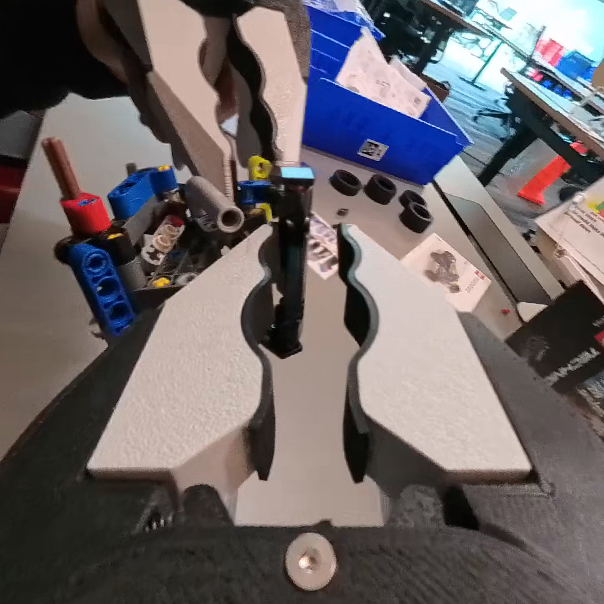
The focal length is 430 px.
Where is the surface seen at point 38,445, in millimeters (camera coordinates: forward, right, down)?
(69, -40, 21)

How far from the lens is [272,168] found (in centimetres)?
15.1

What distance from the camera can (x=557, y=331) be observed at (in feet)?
1.268

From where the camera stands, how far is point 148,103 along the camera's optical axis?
16.7 centimetres

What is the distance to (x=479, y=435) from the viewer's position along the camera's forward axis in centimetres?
7.0

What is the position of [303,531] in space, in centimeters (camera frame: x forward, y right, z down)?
(5.6, 0.0, 2.8)

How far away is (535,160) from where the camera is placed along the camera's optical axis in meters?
2.639

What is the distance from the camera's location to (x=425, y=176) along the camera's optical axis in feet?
2.292

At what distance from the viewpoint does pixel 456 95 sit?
183.54 inches

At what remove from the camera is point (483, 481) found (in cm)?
6.5

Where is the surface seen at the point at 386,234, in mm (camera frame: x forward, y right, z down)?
(557, 115, -95)

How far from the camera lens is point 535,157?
2635mm
